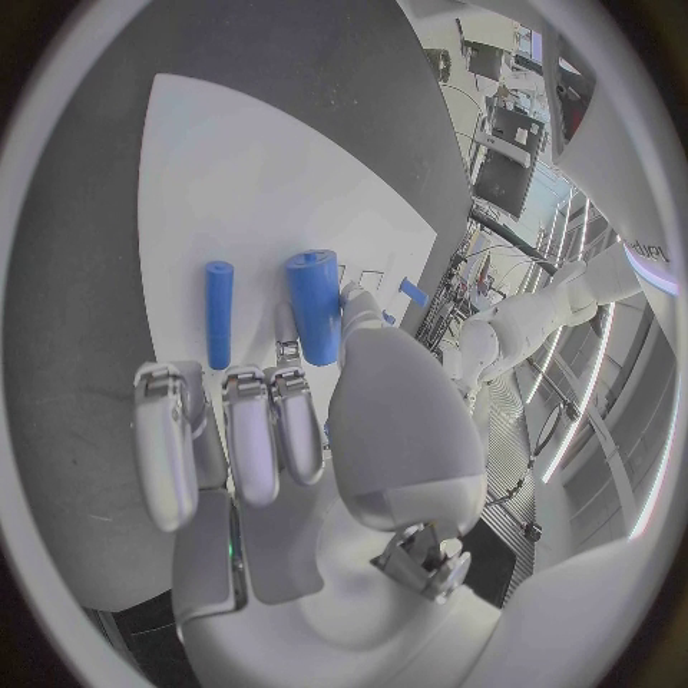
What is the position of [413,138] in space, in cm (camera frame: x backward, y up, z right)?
(-14.7, 16.8, 7.7)

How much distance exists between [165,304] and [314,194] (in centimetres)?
10.1

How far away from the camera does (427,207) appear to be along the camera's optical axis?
0.237 m

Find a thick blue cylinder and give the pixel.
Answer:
(313, 304)

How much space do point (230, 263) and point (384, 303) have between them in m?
0.209

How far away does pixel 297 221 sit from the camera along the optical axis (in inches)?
4.40

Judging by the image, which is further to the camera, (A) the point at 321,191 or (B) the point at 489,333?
(B) the point at 489,333

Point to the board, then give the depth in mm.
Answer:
(245, 172), 76 mm

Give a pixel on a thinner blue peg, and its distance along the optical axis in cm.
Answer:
(218, 314), 8.7 cm

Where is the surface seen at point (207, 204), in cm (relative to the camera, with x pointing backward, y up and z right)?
(-7.0, 5.3, -6.2)

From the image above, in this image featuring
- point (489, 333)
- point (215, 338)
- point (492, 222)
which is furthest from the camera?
point (492, 222)

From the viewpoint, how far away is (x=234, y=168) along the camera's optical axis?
71 mm

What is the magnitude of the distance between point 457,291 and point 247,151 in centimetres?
83.9

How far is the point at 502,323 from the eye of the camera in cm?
30.4

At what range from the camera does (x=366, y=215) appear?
6.08 inches

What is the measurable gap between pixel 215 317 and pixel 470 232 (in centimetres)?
76.9

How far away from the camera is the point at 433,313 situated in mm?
629

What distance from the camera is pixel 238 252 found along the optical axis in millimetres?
94

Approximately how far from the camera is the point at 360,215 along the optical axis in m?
0.149

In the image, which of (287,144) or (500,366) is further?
(500,366)
